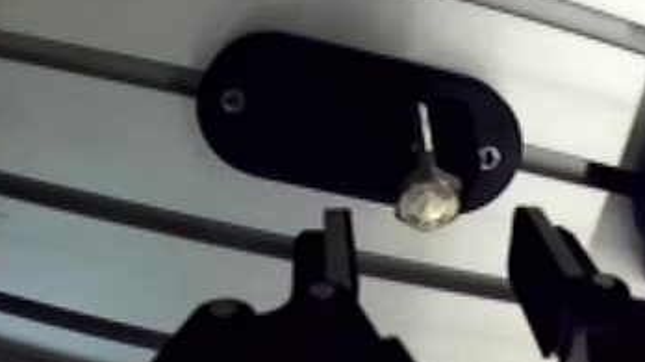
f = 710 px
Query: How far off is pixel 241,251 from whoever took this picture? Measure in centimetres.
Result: Approx. 24.5 centimeters.
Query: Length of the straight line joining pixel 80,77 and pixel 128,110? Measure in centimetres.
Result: Approx. 2.0 centimeters.
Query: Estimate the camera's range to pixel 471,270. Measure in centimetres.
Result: Approx. 24.9 centimeters.
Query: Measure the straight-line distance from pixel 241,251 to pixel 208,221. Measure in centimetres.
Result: Approx. 1.6 centimeters.
